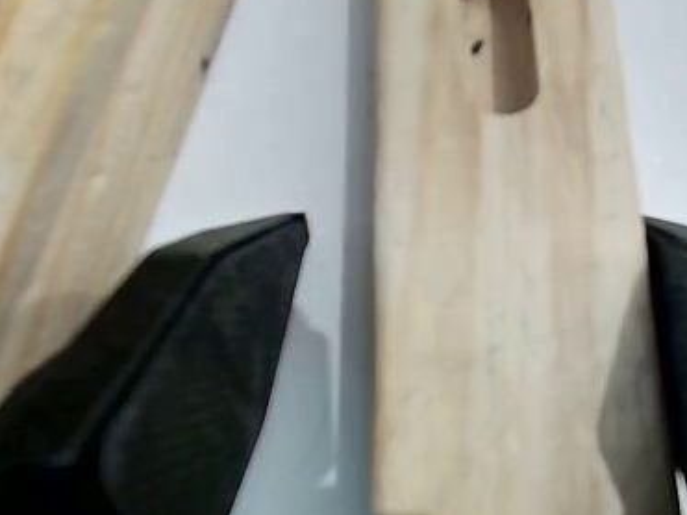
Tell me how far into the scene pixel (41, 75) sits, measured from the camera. 9.6 cm
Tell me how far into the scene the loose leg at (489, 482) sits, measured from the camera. 7.6 cm
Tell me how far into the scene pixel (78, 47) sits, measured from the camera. 9.7 cm
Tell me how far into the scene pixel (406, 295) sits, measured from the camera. 8.4 cm
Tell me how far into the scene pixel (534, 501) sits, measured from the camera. 7.5 cm
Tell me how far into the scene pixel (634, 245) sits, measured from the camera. 8.0 cm
